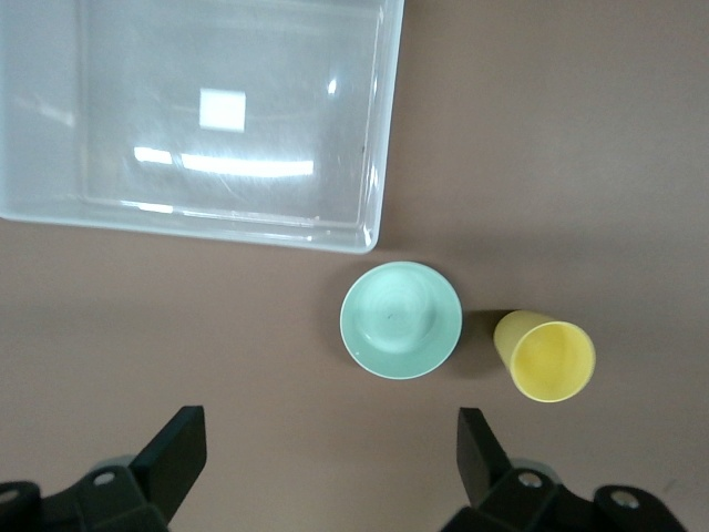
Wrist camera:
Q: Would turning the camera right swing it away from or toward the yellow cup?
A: toward
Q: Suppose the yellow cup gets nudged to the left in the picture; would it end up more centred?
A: yes
